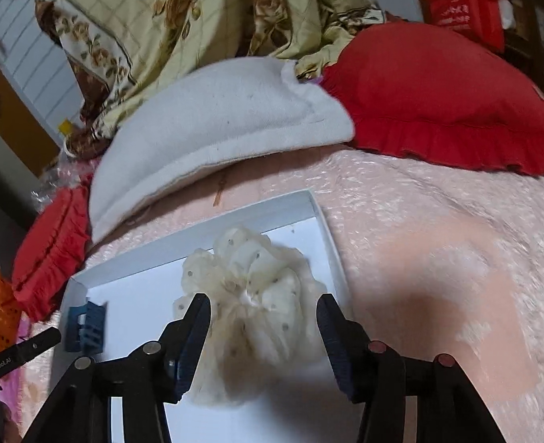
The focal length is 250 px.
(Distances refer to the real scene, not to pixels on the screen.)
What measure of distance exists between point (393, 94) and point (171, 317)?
31.8 cm

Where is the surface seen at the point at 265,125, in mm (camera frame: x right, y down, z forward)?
(-6, -94, 228)

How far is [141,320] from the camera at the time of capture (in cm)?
20.6

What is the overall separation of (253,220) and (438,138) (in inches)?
7.93

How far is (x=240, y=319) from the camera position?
0.449 feet

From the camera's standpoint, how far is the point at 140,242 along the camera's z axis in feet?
0.956

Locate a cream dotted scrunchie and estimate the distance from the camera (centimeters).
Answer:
[253,312], 13.8 centimeters

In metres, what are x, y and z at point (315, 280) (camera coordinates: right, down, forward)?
(0.029, 0.039, 0.161)

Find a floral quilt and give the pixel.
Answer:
[185, 14]

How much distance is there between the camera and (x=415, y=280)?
141 mm

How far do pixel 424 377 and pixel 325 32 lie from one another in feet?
2.853

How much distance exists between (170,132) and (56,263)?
0.267m

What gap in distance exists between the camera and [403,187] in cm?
18.6

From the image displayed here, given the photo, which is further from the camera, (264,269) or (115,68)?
(115,68)

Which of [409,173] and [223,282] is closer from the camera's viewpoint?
[223,282]

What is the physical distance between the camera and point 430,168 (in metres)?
0.194

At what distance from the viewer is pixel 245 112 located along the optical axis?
22.9 centimetres

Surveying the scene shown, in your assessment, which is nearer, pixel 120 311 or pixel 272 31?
pixel 120 311

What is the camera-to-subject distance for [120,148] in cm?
29.0
